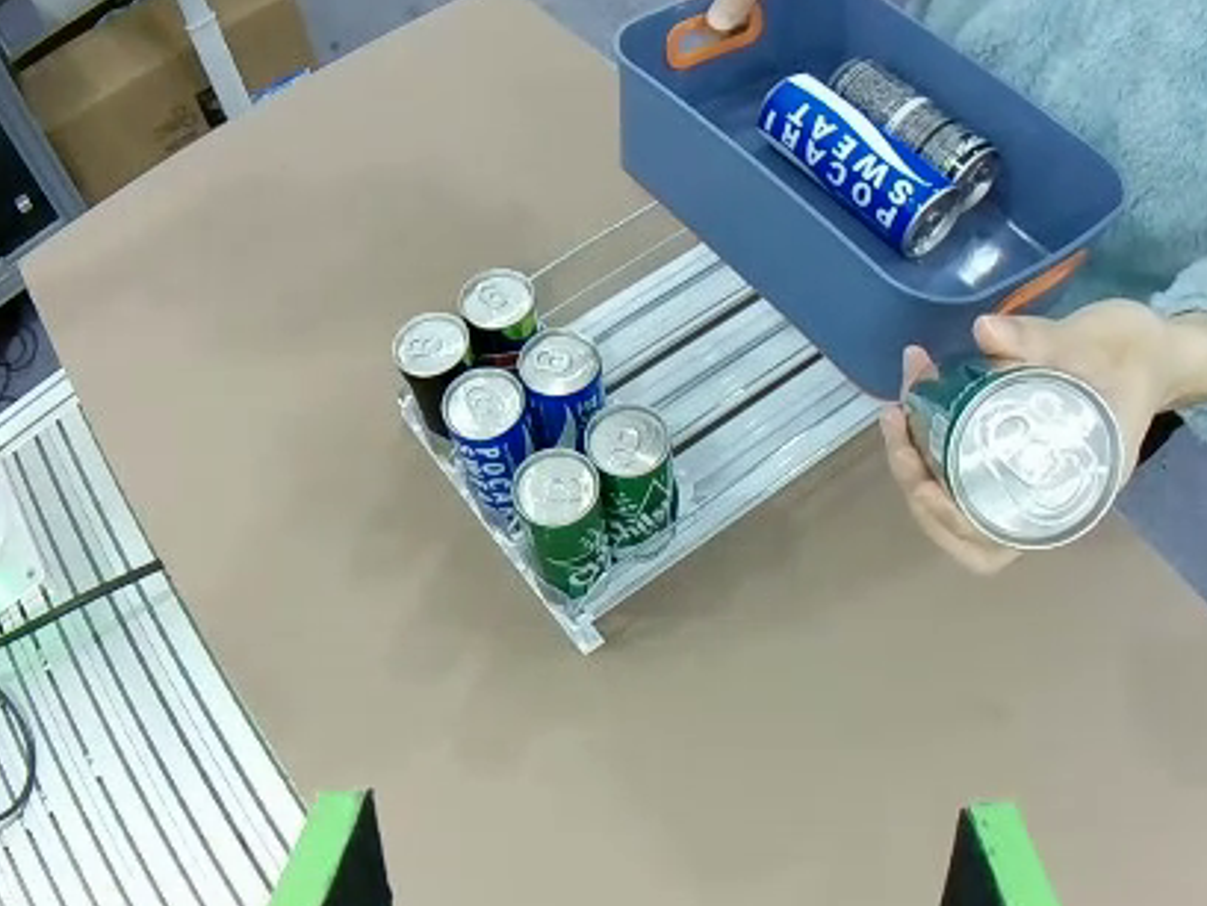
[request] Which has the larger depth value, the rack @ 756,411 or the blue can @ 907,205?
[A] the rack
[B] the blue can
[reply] A
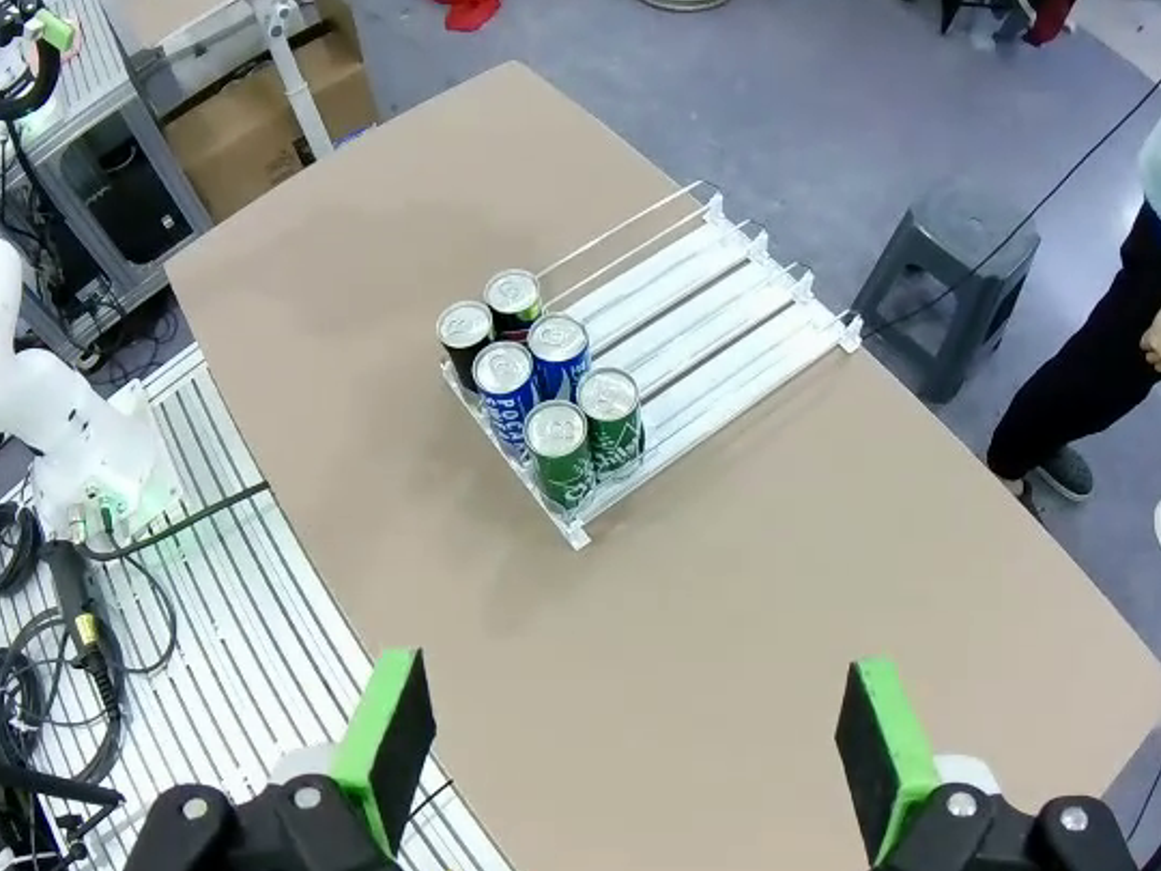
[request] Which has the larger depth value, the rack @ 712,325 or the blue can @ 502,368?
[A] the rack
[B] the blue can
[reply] A
